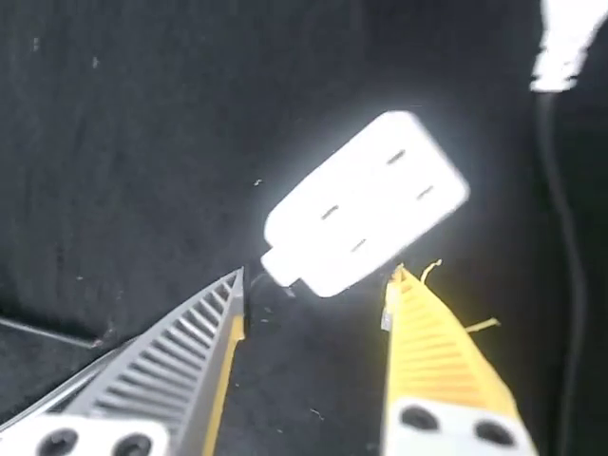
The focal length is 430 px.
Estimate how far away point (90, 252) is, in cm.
14.1
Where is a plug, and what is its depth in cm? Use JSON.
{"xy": [569, 42], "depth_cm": 12.3}
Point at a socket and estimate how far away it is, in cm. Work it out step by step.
Location: (366, 204)
Opposite edges: (271, 277), (438, 146)
Span in the image = √((438 − 271)² + (277 − 146)²) = 212 px
Physical span ≈ 6.6 cm
Depth = focal length × physical span ÷ span in the image = 430 × 6.6 ÷ 212 = 13.4 cm
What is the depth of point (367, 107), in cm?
12.9
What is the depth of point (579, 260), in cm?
13.5
